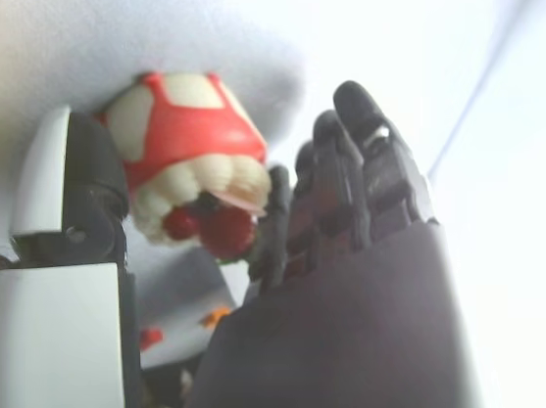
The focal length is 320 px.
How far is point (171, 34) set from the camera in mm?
118

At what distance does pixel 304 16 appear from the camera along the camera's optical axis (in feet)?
0.457

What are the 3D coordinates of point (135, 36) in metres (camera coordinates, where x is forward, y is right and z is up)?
(0.113, -0.046, 0.057)

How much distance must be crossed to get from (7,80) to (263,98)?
10.2 centimetres

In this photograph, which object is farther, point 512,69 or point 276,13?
point 512,69

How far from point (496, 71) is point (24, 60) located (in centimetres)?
31.2

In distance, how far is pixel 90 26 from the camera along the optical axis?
0.104 m

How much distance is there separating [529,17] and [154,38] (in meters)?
0.249

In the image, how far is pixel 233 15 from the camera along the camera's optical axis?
0.124 meters

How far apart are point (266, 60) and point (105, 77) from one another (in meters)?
0.067

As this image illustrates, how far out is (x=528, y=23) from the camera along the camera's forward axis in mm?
222

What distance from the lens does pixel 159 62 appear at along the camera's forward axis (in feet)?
0.407

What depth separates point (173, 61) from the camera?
12.6 cm

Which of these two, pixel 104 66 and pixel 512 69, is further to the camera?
pixel 512 69

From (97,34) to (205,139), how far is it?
0.046 meters

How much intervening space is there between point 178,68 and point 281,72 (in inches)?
2.03

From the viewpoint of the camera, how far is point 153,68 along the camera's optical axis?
0.410ft

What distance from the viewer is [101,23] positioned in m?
0.105

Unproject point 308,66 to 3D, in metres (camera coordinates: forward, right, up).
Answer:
(0.164, 0.018, 0.068)

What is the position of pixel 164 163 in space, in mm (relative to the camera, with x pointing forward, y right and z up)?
(113, -38, 14)
